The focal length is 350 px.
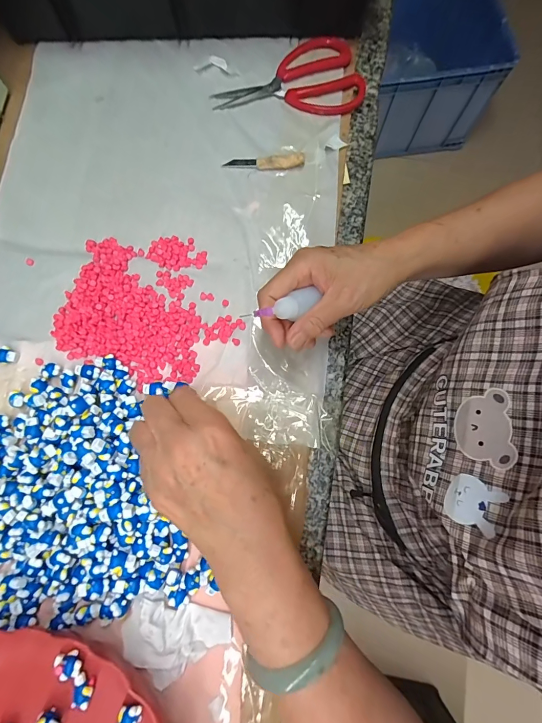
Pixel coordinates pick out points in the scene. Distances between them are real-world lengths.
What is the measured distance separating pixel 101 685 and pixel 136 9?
644 millimetres

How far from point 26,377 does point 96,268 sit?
4.83 inches

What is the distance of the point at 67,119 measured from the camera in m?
0.385

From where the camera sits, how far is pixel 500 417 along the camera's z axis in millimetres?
235

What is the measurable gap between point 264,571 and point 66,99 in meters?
0.517

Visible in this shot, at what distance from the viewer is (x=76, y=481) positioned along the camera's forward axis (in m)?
0.273

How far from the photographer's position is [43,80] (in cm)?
39.7

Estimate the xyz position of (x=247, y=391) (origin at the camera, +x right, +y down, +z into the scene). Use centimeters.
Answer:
(-2.2, 2.7, 31.8)

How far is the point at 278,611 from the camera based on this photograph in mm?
206

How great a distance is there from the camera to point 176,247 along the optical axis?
349mm

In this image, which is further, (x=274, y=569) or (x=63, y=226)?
(x=63, y=226)

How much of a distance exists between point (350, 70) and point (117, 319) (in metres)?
0.387

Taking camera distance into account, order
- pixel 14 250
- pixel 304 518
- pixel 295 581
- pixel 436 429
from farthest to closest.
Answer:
pixel 14 250 > pixel 304 518 > pixel 436 429 > pixel 295 581

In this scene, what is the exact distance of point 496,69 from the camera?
3.309 ft

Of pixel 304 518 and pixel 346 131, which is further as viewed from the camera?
pixel 346 131

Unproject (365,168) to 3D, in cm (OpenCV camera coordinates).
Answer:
(10.3, -21.2, 37.9)

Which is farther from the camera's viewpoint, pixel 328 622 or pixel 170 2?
pixel 170 2

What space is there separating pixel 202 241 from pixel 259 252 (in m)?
0.059

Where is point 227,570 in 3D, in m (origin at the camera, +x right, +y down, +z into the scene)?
(-0.027, 0.130, 0.217)

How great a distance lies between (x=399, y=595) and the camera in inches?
13.47

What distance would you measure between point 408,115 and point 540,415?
1256mm

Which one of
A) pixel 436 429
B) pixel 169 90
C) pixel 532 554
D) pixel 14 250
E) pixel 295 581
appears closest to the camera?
pixel 532 554

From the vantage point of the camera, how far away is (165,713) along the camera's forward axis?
0.888 ft
